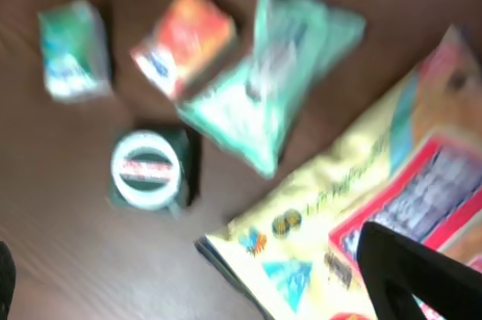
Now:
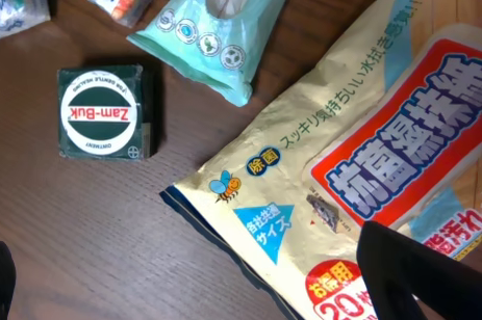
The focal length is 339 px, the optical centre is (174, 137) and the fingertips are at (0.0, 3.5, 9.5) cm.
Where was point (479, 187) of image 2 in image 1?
[465, 259]
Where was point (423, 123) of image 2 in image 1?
[422, 200]
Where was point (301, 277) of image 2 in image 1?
out of view
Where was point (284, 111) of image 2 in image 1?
[305, 180]
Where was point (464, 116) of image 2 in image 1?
[455, 198]
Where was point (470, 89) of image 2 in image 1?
[458, 176]
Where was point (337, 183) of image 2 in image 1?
[351, 246]
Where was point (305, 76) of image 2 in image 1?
[322, 152]
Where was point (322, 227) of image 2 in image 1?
[337, 283]
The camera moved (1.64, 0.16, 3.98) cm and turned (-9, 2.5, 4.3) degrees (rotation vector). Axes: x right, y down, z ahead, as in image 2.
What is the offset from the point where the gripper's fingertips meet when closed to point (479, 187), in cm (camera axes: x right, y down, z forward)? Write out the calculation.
In image 1: (465, 259)
Lens distortion: small
With the camera's turn undone = (465, 259) rotated by (9, -2.5, -4.3) degrees = (436, 179)
Disparity in x = 436 - 479 = -43 px
Pixels from centre = 436 - 174 = 262 px
Depth = (focal length * move right - pixels from centre * move ahead) / disparity = (339 * 1.64 - 262 * 3.98) / (-43) = (555.96 - 1042.76) / (-43) = -486.8 / (-43) = 11.3 cm
Right of the camera = (x - centre x) * depth / focal length = (479 - 174) * 11.3 / 339 = 10.2 cm
Down from the camera = (y - centre y) * depth / focal length = (187 - 137) * 11.3 / 339 = 1.7 cm
Offset = (right, down, depth) - fingertips = (10.2, 1.7, 11.3) - (0.0, 3.5, 9.5) = (10.2, -1.8, 1.8) cm
Between the fingers? no
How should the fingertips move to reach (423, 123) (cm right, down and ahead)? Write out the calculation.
In image 1: (422, 200)
Lens distortion: small
With the camera's turn undone = (422, 200) rotated by (9, -2.5, -4.3) degrees = (399, 128)
Disparity in x = 399 - 423 = -24 px
Pixels from centre = 399 - 174 = 225 px
Depth = (focal length * move right - pixels from centre * move ahead) / disparity = (339 * 1.64 - 225 * 3.98) / (-24) = (555.96 - 895.5) / (-24) = -339.54 / (-24) = 14.1 cm
Right of the camera = (x - centre x) * depth / focal length = (423 - 174) * 14.1 / 339 = 10.4 cm
Down from the camera = (y - centre y) * depth / focal length = (123 - 137) * 14.1 / 339 = -0.6 cm
Offset = (right, down, depth) - fingertips = (10.4, -0.6, 14.1) - (0.0, 3.5, 9.5) = (10.4, -4.1, 4.6) cm
Between the fingers? no
